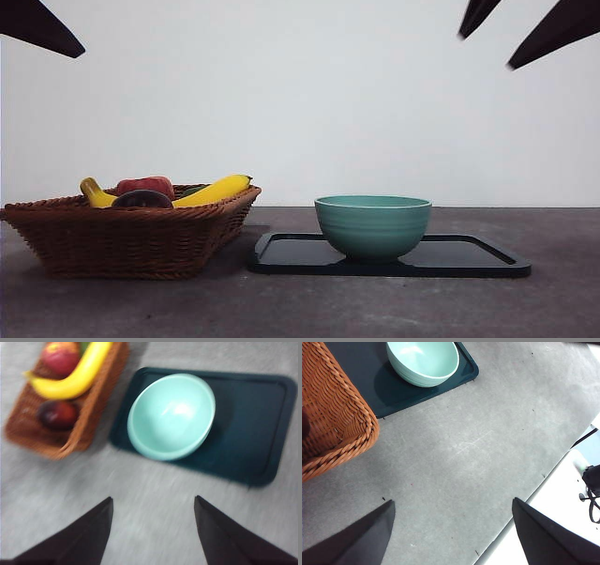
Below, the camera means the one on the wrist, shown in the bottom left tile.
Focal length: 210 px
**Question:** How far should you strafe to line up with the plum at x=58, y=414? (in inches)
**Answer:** Left: 6.5 in

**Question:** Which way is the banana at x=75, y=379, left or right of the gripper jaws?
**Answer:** Left

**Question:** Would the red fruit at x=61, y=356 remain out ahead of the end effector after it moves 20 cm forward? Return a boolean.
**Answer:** True

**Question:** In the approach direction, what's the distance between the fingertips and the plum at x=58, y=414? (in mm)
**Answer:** 266 mm

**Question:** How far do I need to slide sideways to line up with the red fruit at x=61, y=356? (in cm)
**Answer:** Left: 17.3 cm

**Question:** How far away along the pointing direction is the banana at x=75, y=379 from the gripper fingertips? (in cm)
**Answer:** 31.1 cm

